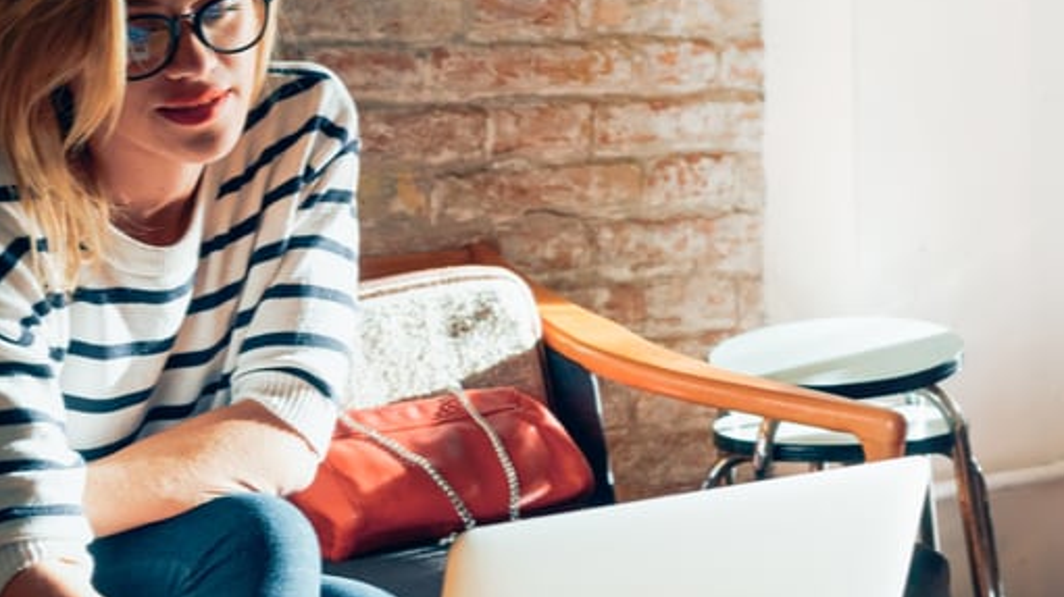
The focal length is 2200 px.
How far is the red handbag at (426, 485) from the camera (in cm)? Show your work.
Edge pixels: (294, 502), (576, 442)
Real size ≈ 31.4 cm
Apparent size = √((576 − 294)² + (502 − 442)²) = 288 px
Distance from the camera = focal length × real size / apparent size = 2200 × 31.4 / 288 = 239.9 cm
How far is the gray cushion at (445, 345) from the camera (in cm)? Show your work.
Edge pixels: (360, 336), (542, 336)
Real size ≈ 21.0 cm
Apparent size = 542 − 360 = 182 px
Distance from the camera = focal length × real size / apparent size = 2200 × 21.0 / 182 = 253.8 cm
